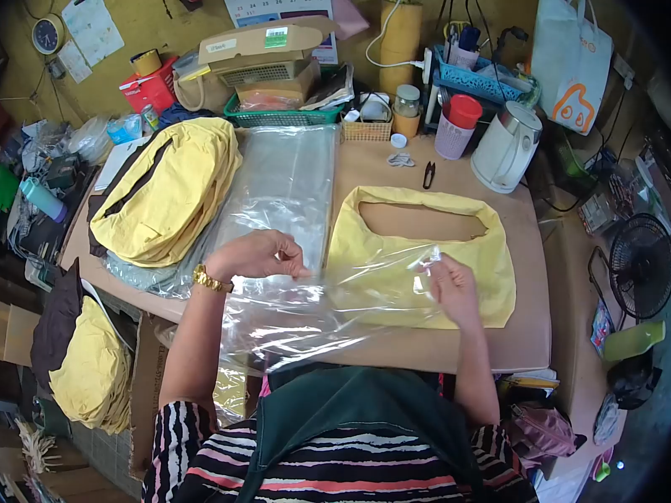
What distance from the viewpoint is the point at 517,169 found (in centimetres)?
42.6

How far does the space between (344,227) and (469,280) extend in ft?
0.825

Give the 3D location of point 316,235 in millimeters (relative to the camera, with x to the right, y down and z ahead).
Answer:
(-37, -32, 509)

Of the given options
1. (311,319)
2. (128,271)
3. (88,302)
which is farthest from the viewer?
(88,302)

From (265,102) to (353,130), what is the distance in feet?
0.819

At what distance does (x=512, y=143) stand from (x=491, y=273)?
293 mm

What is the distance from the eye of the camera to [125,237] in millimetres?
413

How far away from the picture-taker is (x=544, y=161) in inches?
24.76

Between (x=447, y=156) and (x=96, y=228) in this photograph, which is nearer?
(x=96, y=228)

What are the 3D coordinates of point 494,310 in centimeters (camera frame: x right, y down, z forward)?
(30.4, 10.8, 41.2)

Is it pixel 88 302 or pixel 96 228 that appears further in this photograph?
pixel 88 302

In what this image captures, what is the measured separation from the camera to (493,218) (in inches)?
18.75

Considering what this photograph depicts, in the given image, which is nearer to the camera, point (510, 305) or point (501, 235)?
point (510, 305)

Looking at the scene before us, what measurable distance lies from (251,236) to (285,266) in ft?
0.195

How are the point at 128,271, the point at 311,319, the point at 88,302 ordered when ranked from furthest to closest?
the point at 88,302 > the point at 128,271 > the point at 311,319

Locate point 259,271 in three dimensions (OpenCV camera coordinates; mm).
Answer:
(-94, 25, 309)

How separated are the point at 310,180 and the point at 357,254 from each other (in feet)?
0.692

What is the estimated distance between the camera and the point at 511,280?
43.2 cm

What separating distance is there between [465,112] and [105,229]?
0.848m

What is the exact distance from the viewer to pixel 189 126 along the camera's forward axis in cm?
52.3

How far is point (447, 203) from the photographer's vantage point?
49.4 centimetres

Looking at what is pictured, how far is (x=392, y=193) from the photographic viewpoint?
50.3 cm

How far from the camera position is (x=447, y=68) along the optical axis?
45.6 centimetres
